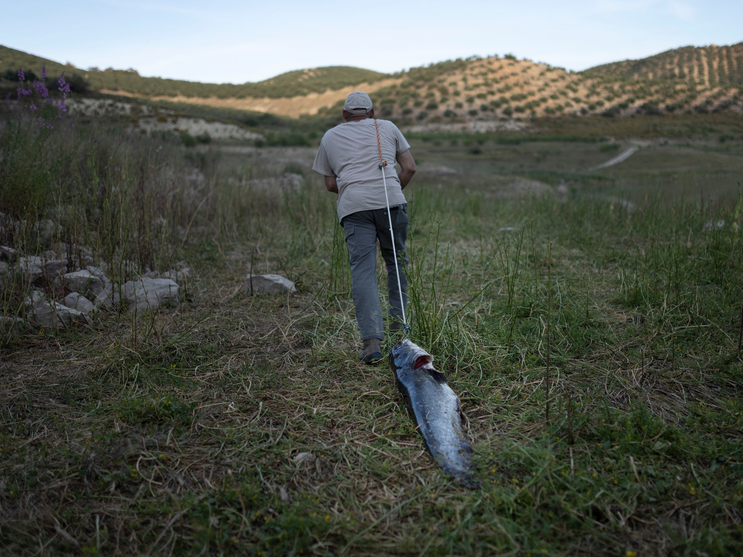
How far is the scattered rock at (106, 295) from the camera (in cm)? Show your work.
Edge pixels: (93, 299), (120, 299)
True span ~ 21.4 cm
Span in the image = 120 - 93 = 27 px
Focal length ~ 460 px
Distance = focal length * true span / span in the image = 460 * 21.4 / 27 = 364.6 cm
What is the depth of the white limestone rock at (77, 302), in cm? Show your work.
Edge pixels: (67, 294), (95, 312)
True span ~ 25.3 cm
Span in the image = sqrt((95 - 67)**2 + (312 - 294)**2) = 33 px
Distance = focal length * true span / span in the image = 460 * 25.3 / 33 = 352.7 cm
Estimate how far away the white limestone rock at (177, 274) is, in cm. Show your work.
Edge pixels: (161, 276), (190, 272)
True span ~ 29.1 cm
Span in the image = sqrt((190 - 161)**2 + (276 - 272)**2) = 29 px
Distance = focal length * true span / span in the image = 460 * 29.1 / 29 = 461.6 cm
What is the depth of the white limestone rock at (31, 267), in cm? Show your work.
Edge pixels: (16, 268), (42, 268)
True span ~ 21.2 cm
Span in the image = 42 - 16 = 26 px
Distance = focal length * true span / span in the image = 460 * 21.2 / 26 = 375.1 cm
